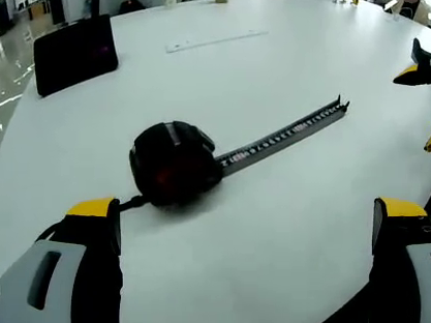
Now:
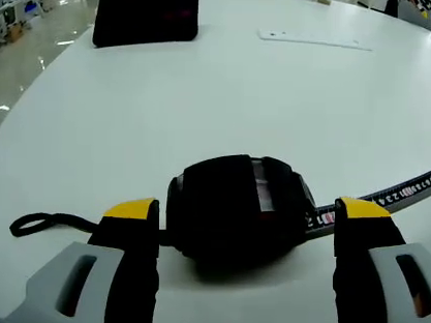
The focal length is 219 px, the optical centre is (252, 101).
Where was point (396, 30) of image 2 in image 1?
[295, 7]
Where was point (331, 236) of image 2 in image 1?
[246, 170]
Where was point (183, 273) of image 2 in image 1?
[158, 222]
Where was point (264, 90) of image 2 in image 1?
[177, 91]
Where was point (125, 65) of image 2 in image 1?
[72, 104]
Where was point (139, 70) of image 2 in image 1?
[83, 105]
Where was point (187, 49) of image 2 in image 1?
[114, 77]
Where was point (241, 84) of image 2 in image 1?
[160, 92]
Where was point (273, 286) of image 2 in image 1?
[216, 211]
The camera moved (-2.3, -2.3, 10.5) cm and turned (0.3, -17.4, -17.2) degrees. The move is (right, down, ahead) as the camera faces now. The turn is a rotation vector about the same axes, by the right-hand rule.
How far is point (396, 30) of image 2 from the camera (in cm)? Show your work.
Match in image 1: (295, 7)
Lens distortion: too large to triangulate
Depth by eye ~ 80.0 cm
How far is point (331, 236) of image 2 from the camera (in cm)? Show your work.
Match in image 1: (246, 170)
Lens distortion: too large to triangulate
Depth by eye ~ 15.4 cm
